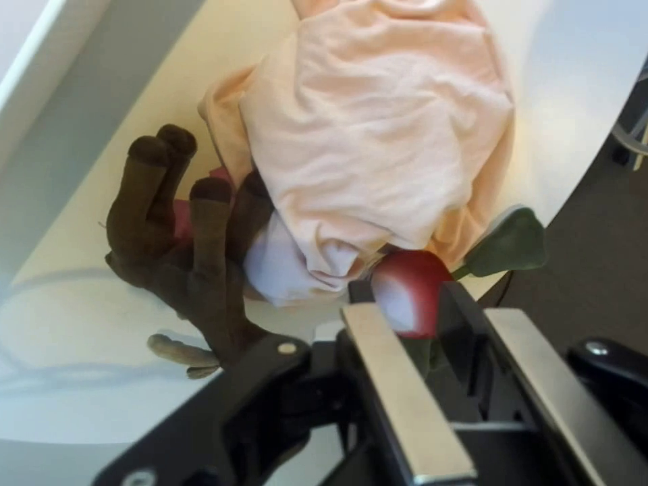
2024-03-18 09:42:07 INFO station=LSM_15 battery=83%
Estimate, in the real 3D scene, the distance from the toy at (205, 250) to the point at (114, 323). About 0.187 m apart.
The point at (114, 323) nearer to the lens than the point at (184, 217)? (yes/no) no
What depth does the camera see the toy at (205, 250) at? About 0.326 m from the camera.
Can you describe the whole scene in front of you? I'm looking down at a white table with a crumpled peach-coloured cloth on it. Beside the cloth is a dark brown plush toy with several stubby limbs, and near my gripper is a rounded red and white object with green leaf-like parts. A dark floor shows past the table's curved edge.
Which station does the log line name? LSM_15
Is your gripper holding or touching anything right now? The red and white object is at my gripper's jaws, but I can't tell whether I'm gripping it.
closer one? the cloth at (376, 128) / the red ball at (414, 290) The nearer one is the cloth.
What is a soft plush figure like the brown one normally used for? Playing with or cuddling
